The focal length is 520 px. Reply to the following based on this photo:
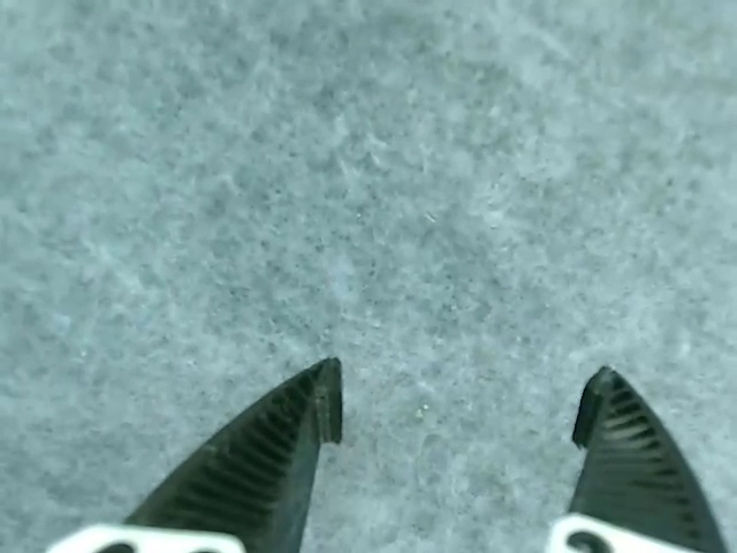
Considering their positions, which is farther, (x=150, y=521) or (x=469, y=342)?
(x=469, y=342)

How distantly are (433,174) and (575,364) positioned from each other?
0.062 meters

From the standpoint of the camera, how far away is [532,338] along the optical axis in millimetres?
136

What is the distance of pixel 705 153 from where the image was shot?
136 mm

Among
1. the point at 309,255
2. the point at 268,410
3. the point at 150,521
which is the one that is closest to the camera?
the point at 150,521

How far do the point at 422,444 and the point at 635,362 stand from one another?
0.198 feet

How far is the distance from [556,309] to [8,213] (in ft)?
0.453

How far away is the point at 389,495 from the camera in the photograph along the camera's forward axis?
136 mm

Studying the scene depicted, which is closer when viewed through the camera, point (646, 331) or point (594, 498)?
point (594, 498)

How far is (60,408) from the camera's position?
0.424ft

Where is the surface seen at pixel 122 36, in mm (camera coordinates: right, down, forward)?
(-62, -58, 125)

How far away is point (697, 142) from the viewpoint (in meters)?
0.136

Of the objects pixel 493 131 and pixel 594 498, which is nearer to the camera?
pixel 594 498

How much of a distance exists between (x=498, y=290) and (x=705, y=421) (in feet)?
0.221

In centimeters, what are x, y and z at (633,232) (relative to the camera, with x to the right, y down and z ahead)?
(6.6, -1.2, 13.6)

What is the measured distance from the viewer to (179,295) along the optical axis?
129 mm

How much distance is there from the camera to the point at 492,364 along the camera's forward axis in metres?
0.135

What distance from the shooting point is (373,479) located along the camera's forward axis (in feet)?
0.443

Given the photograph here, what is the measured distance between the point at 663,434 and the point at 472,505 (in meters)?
0.059

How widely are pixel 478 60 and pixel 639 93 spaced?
4.3cm

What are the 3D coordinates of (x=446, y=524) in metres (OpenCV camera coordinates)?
(0.017, 0.065, 0.137)

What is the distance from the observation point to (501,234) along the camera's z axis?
0.134 meters

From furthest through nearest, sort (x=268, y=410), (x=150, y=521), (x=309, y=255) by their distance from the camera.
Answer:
(x=309, y=255) → (x=268, y=410) → (x=150, y=521)
